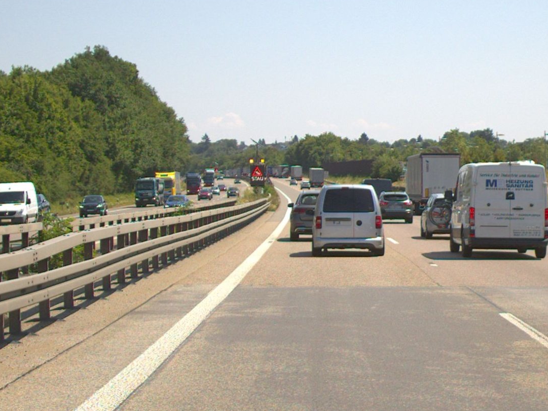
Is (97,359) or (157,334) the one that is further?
(157,334)

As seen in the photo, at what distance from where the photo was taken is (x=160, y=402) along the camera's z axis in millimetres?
12560

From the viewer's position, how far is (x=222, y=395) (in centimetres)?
1301

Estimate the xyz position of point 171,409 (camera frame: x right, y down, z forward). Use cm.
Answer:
(-72, 142, 1221)

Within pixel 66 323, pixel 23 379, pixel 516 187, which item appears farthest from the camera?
pixel 516 187

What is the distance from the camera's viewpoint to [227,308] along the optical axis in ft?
73.1

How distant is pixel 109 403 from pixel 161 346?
471 centimetres

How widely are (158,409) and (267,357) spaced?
3885mm

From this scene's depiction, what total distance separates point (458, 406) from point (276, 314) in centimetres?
908

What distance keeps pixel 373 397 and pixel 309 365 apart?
2.34 m

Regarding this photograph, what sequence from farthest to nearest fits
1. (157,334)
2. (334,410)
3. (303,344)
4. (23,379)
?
(157,334), (303,344), (23,379), (334,410)

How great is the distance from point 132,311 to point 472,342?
6.11 m

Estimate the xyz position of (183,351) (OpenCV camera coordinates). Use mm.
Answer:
(-863, 1392, 16652)

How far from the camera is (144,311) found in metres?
22.3

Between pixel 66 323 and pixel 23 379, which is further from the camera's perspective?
pixel 66 323

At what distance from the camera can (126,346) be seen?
17.5 metres

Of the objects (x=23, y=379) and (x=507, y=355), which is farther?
(x=507, y=355)

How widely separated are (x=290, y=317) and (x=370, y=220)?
20464mm

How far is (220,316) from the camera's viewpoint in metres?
21.0

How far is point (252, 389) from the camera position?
1339cm

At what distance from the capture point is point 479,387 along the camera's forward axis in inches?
529

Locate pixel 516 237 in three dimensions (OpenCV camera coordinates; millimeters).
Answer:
(5575, 731, 39682)

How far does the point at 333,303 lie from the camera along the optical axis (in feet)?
76.0
